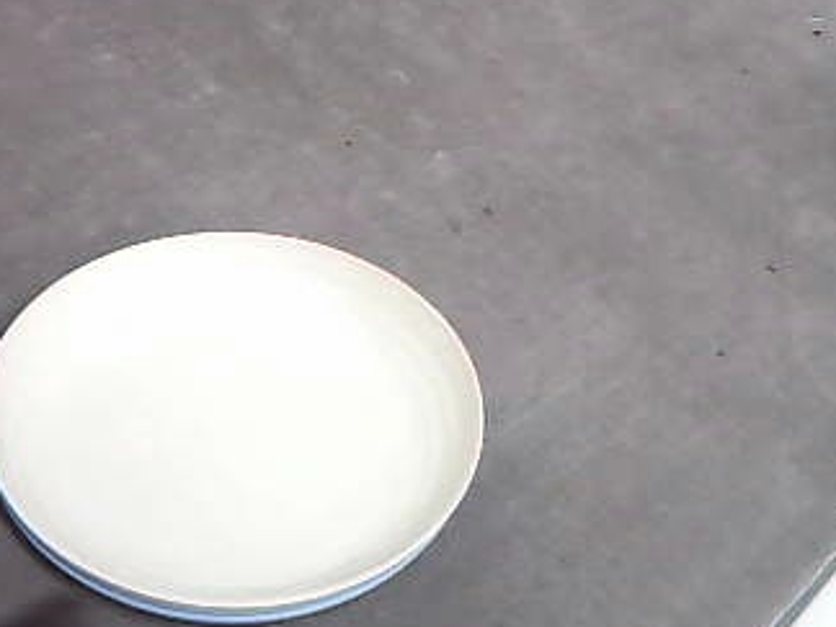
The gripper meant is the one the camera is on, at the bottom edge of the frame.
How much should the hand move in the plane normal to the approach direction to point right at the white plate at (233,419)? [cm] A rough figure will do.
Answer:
Aligning the claw with the white plate at (233,419) in the end effector's frame takes 12 centimetres to the left and 14 centimetres down.
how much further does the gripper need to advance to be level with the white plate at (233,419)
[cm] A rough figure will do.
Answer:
Around 36 centimetres forward.
